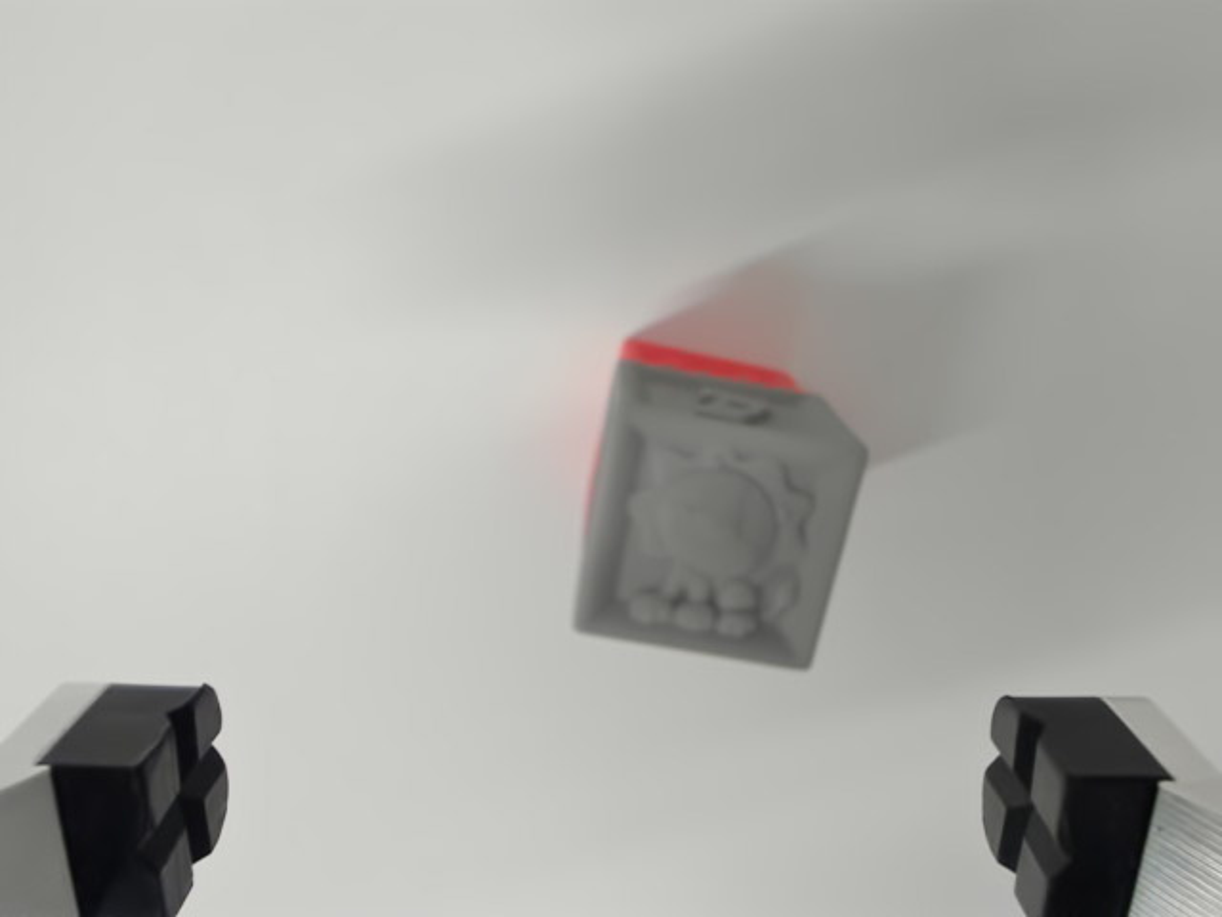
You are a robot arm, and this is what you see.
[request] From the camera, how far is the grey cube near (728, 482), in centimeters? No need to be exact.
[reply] 21
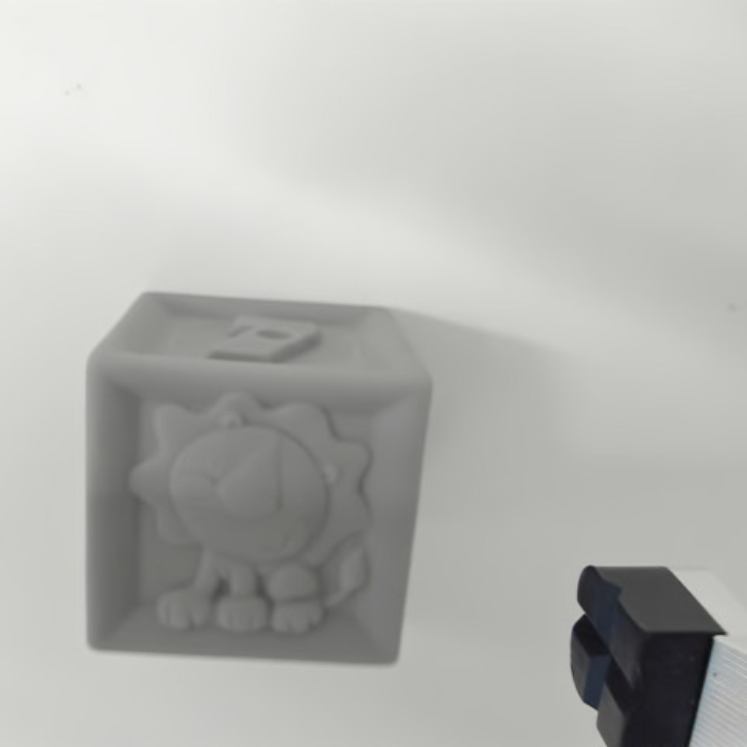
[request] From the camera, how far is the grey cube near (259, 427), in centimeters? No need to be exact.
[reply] 13
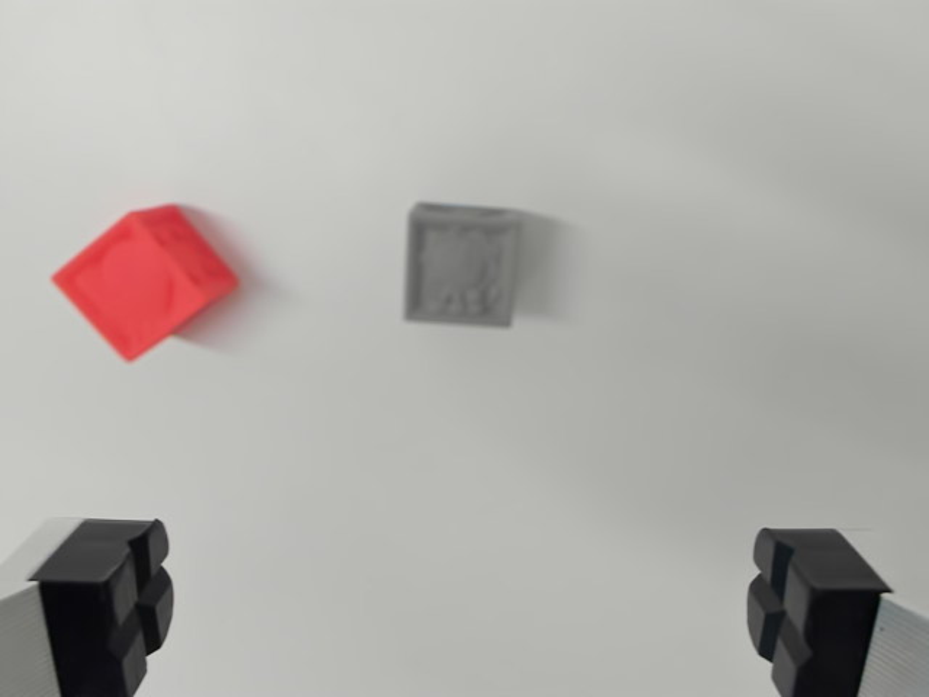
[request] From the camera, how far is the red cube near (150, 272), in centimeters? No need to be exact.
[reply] 36
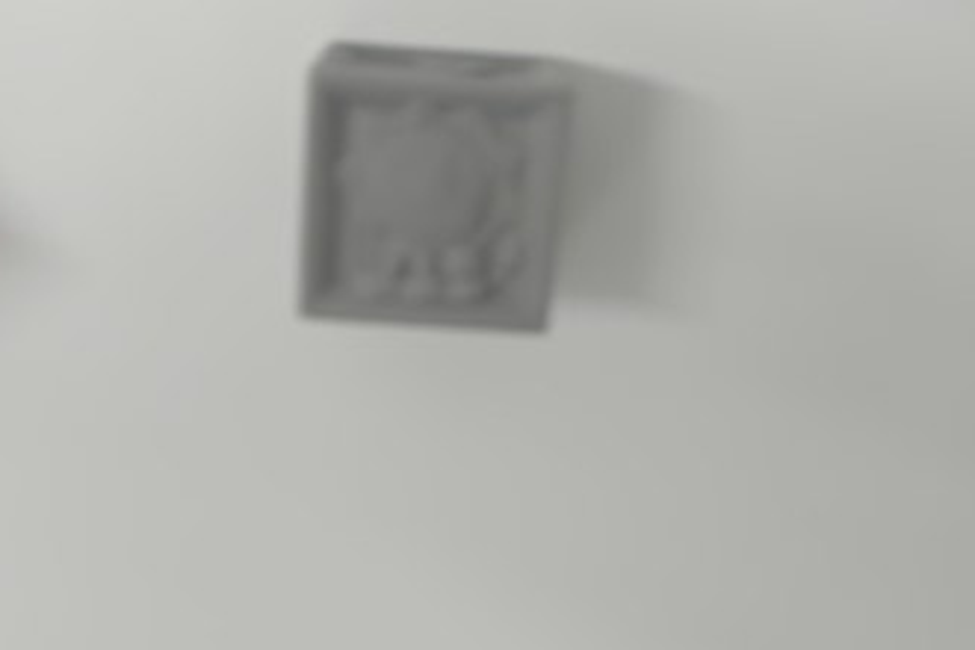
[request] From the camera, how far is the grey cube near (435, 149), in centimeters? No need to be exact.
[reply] 31
